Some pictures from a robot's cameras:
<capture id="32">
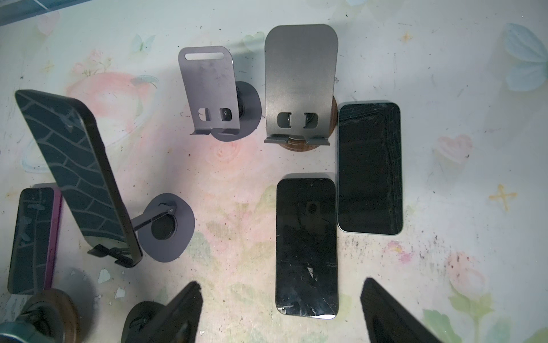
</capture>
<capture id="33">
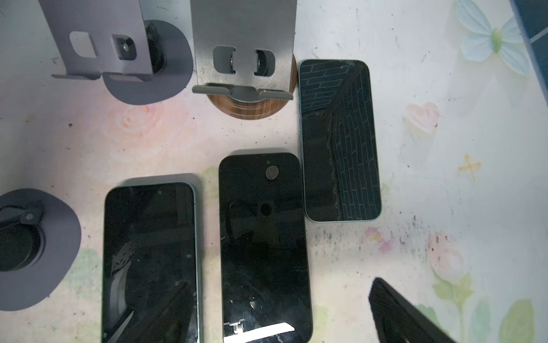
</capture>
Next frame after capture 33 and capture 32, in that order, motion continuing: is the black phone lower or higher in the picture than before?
Lower

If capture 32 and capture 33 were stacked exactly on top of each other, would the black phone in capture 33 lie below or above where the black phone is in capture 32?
Above

